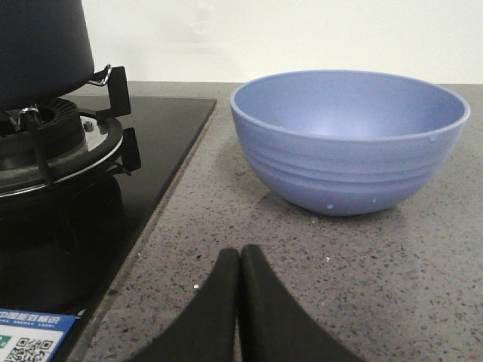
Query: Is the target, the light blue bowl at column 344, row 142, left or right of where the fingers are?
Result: Right
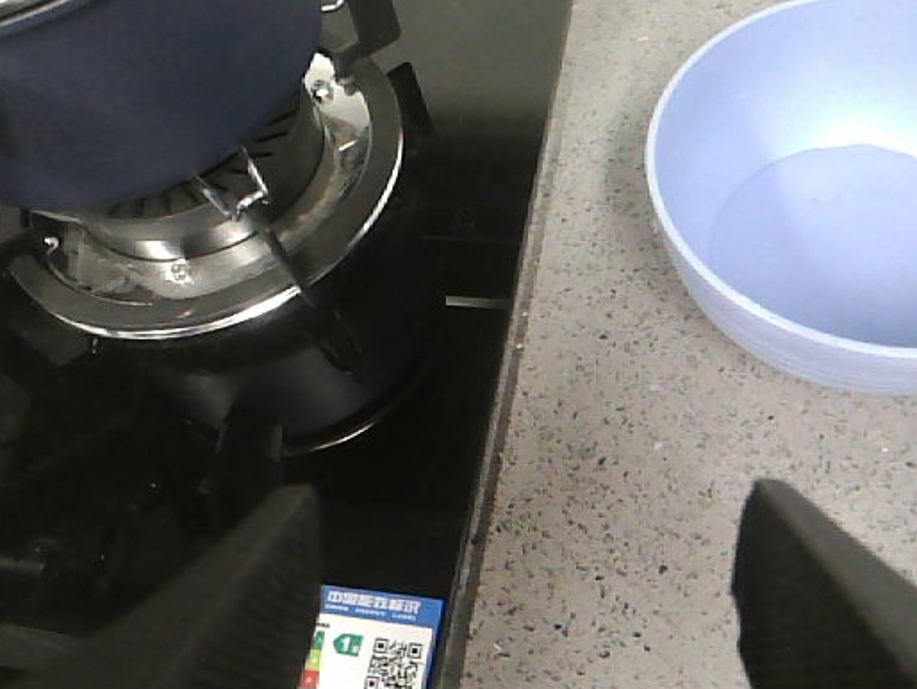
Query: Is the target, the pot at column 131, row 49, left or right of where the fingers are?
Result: Left
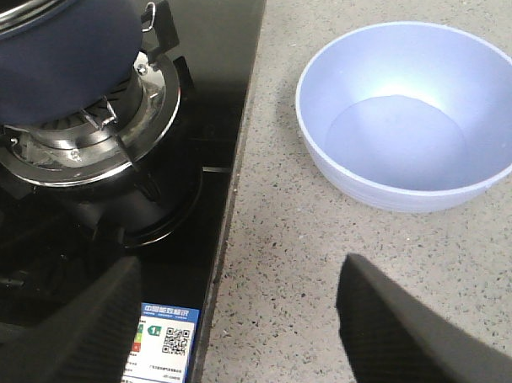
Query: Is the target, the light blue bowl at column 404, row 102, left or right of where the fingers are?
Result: Right
